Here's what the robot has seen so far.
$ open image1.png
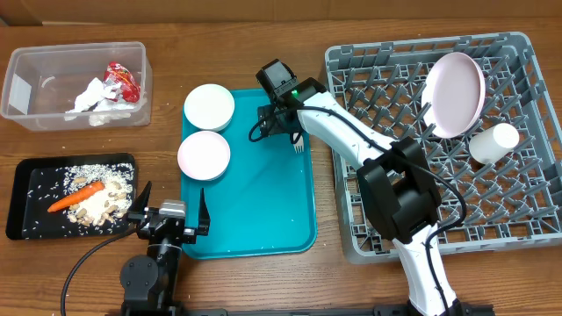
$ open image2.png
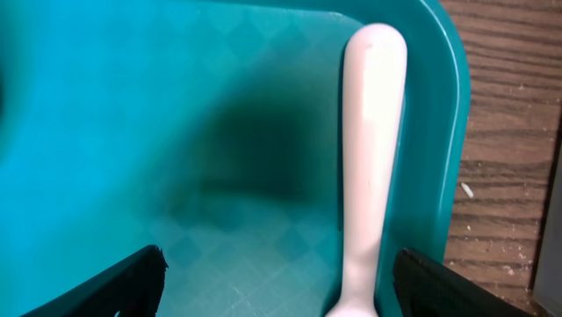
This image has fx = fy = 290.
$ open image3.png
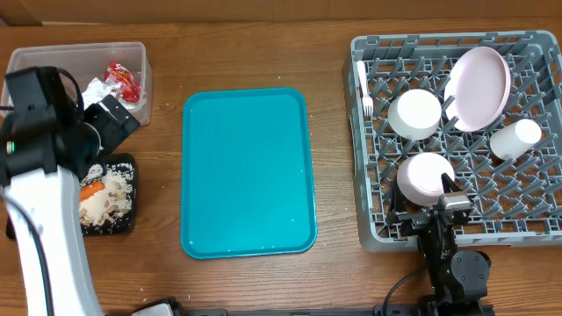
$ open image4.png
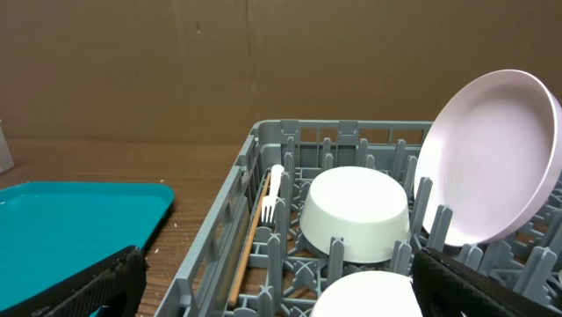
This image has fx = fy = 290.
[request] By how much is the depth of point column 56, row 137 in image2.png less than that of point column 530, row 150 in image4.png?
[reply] 5.4 inches
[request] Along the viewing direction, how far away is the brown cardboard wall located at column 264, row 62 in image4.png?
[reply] 22.5 inches
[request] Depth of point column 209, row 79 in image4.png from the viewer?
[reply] 23.6 inches
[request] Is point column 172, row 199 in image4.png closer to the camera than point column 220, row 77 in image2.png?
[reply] nope
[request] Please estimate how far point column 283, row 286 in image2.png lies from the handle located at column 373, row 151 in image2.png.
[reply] 2.7 inches
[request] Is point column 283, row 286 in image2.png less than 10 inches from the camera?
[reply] yep
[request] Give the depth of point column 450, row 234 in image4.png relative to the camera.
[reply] 11.7 inches
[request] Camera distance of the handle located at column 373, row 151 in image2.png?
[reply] 4.1 inches
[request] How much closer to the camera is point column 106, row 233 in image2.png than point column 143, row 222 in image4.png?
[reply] 10.9 inches
